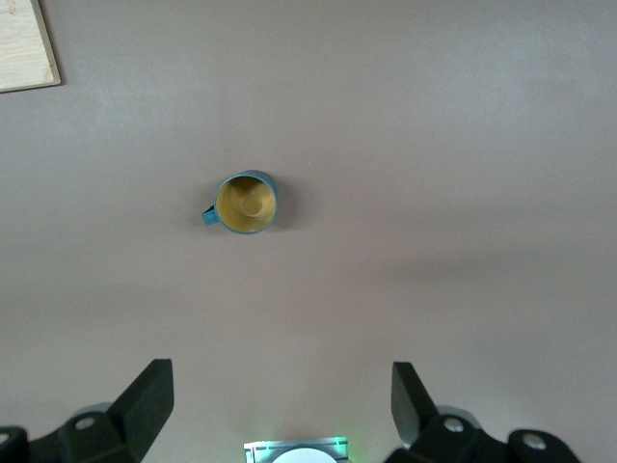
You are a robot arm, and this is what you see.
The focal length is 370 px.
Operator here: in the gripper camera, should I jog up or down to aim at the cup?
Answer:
up
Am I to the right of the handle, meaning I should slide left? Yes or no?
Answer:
yes
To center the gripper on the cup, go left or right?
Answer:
left
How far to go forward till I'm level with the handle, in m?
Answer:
0.359
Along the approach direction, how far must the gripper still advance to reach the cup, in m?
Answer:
0.433
